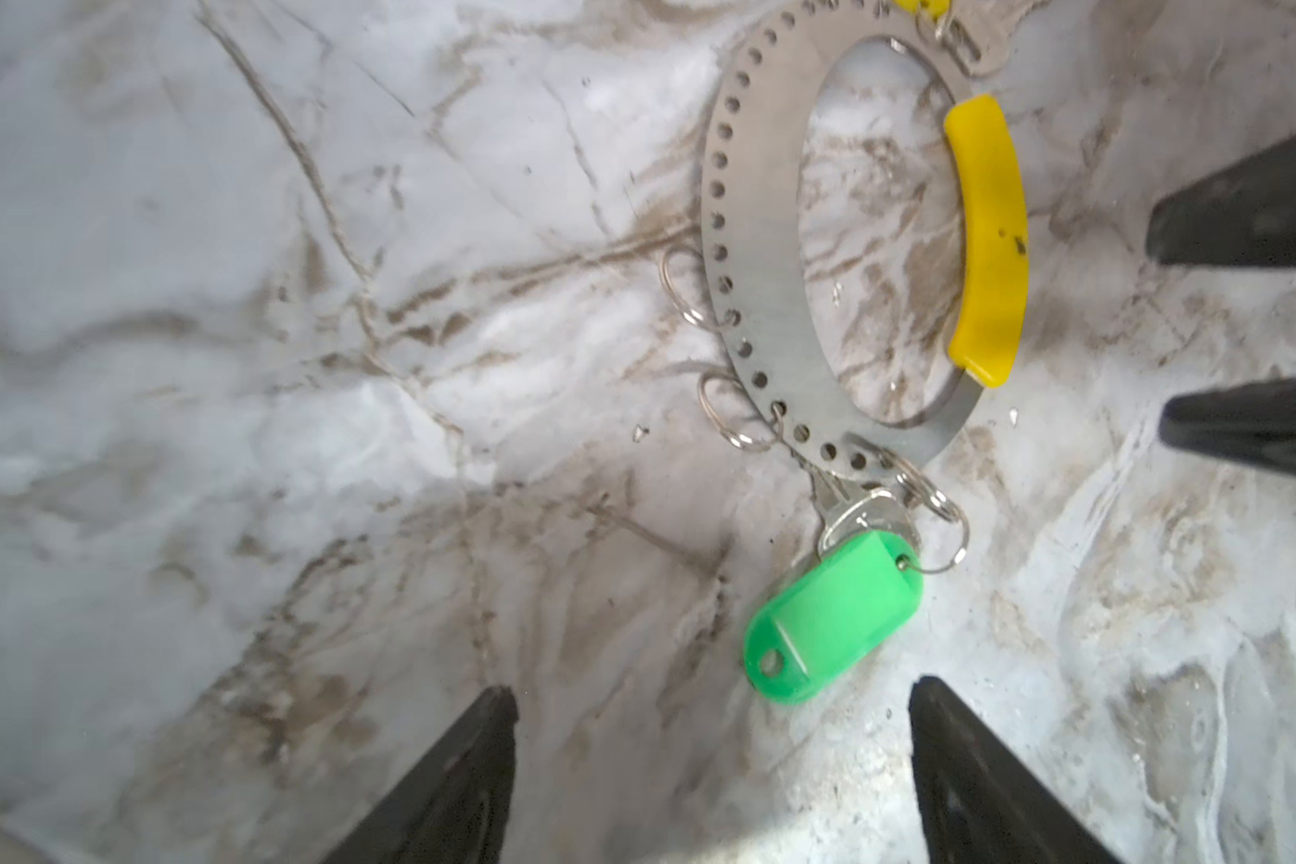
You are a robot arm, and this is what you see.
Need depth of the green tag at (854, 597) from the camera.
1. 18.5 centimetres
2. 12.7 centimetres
2
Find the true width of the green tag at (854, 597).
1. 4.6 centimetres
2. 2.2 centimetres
2
